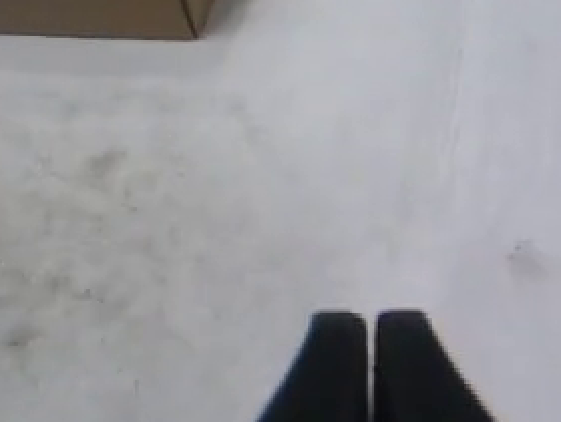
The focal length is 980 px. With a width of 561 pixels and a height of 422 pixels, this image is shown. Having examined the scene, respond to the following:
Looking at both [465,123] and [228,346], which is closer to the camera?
[228,346]

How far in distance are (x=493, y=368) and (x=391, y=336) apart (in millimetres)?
283

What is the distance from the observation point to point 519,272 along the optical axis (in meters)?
0.403

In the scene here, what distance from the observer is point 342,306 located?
409mm

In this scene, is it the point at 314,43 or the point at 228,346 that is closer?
the point at 228,346

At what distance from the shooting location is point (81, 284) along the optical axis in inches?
17.42

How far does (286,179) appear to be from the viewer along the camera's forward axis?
45.9 cm

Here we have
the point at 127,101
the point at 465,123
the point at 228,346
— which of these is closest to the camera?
the point at 228,346

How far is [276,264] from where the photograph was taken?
430mm

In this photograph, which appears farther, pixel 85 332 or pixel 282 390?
pixel 85 332

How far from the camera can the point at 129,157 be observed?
48.7 cm

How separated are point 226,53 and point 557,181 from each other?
19.3 cm

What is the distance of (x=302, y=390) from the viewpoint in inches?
3.81

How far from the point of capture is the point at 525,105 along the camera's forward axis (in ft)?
1.509

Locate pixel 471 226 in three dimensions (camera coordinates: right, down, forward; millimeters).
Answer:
(83, 7, 423)

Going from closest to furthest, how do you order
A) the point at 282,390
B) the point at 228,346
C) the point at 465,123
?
1. the point at 282,390
2. the point at 228,346
3. the point at 465,123

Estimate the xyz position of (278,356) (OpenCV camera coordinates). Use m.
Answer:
(0.000, 0.058, 0.402)

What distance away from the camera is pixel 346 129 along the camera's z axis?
1.549 ft

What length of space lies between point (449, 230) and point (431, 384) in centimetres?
33.2

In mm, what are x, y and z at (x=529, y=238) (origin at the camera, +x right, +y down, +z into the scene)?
(106, 12, 413)

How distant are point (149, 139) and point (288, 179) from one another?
3.07 inches

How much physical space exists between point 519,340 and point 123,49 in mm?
274

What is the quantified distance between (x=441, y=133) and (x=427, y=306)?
0.096m
